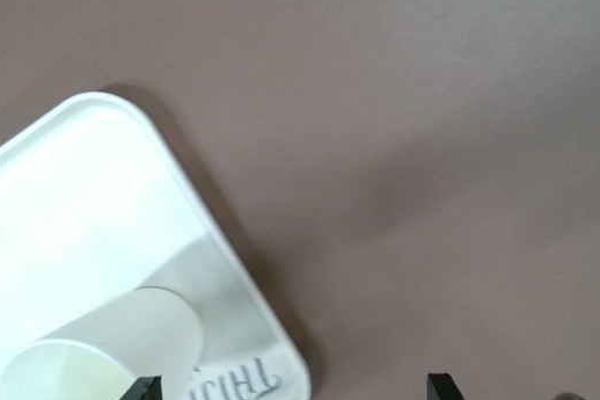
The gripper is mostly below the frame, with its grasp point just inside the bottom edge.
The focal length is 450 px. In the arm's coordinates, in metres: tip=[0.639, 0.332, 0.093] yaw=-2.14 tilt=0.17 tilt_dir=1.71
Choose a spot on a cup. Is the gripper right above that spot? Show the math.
Cup: at (60, 384)
Spot straight below the gripper: (325, 286)
Offset right in the image: about -0.128 m
Offset up in the image: about -0.034 m
Image right, in the arm's axes = (cos(yaw), sin(yaw)) = (cos(-2.14), sin(-2.14)) = (-0.539, -0.842)
Image up, in the arm's axes = (-sin(yaw), cos(yaw)) = (0.842, -0.539)
Move = offset right * image right + offset up * image up = -0.128 * (-0.539, -0.842) + (-0.034) * (0.842, -0.539) = (0.040, 0.126) m
New position = tip + move = (0.639, 0.332) + (0.040, 0.126) = (0.679, 0.458) m
Length of the move = sqrt(0.040^2 + 0.126^2) = 0.132 m
Lined up (within 0.02 m)? 0.132 >= 0.02, so no
